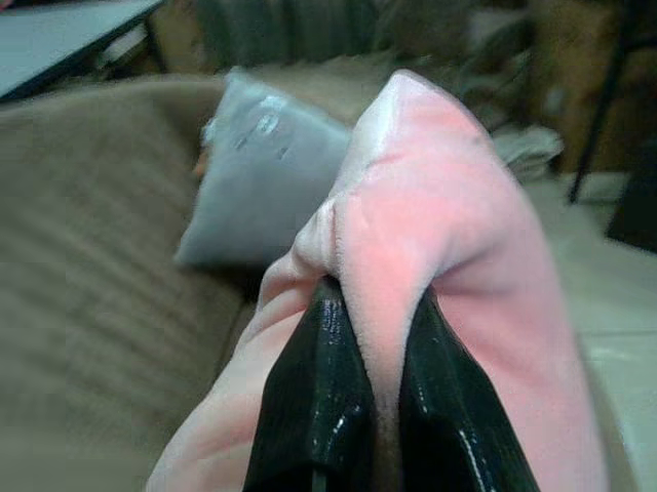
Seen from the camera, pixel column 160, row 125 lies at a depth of 56.7 centimeters.
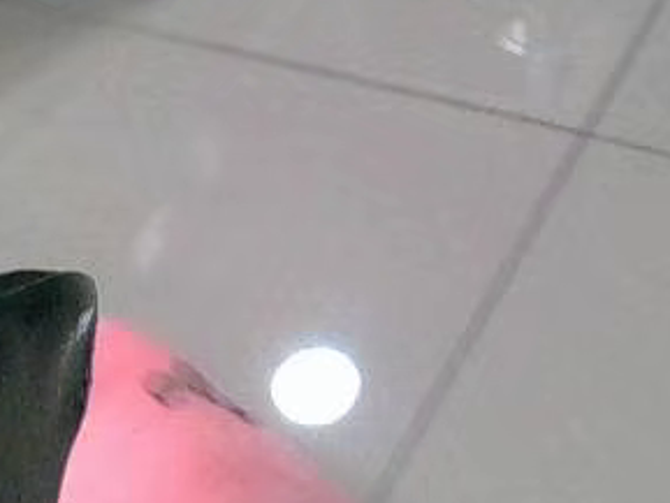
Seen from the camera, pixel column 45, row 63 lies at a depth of 99.6 centimeters.
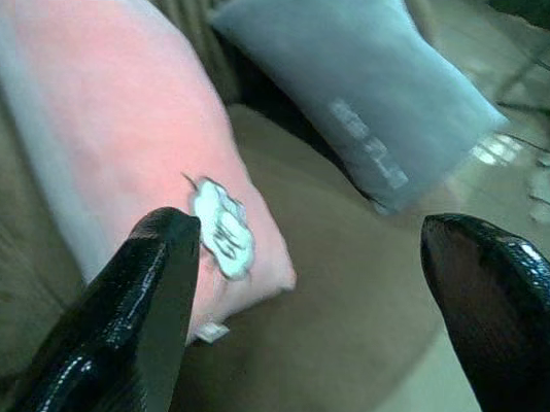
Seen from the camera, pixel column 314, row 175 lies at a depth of 61.2 centimeters.
